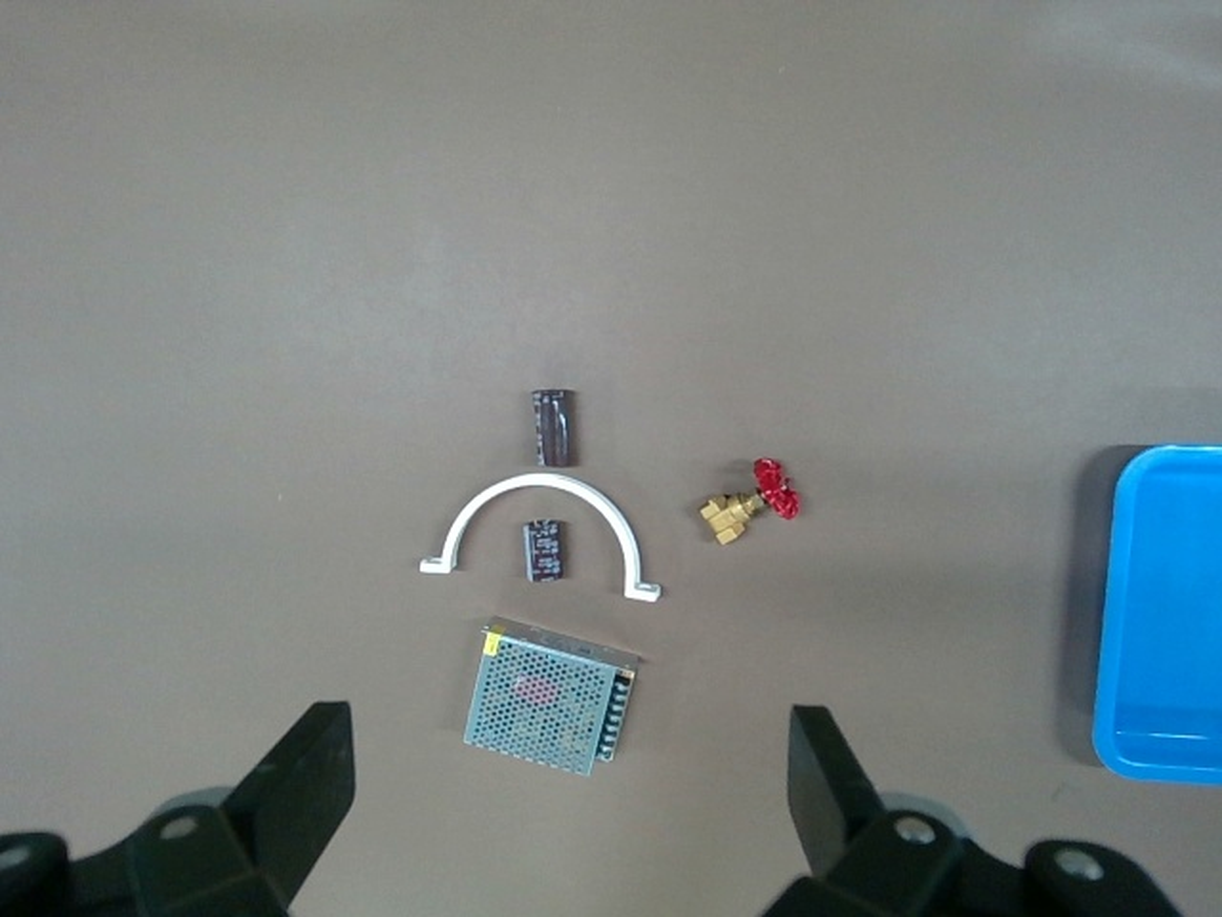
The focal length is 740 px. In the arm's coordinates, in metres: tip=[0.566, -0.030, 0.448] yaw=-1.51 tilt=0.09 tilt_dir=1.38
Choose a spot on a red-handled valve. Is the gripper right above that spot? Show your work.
Red-handled valve: at (758, 501)
Where the gripper would land: (651, 504)
Gap right in the image ~ 0.085 m
Gap up in the image ~ 0.005 m
Image right, in the arm's axes = (cos(yaw), sin(yaw)) = (cos(-1.51), sin(-1.51)) = (0.061, -0.998)
Image up, in the arm's axes = (-sin(yaw), cos(yaw)) = (0.998, 0.061)
Move = gap right * image right + gap up * image up = 0.085 * (0.061, -0.998) + 0.005 * (0.998, 0.061) = (0.010, -0.085) m
Target = tip + move = (0.566, -0.030) + (0.010, -0.085) = (0.576, -0.115) m
Length of the move = sqrt(0.010**2 + (-0.085)**2) = 0.086 m
Lined up (within 0.02 m)? 0.086 >= 0.02, so no
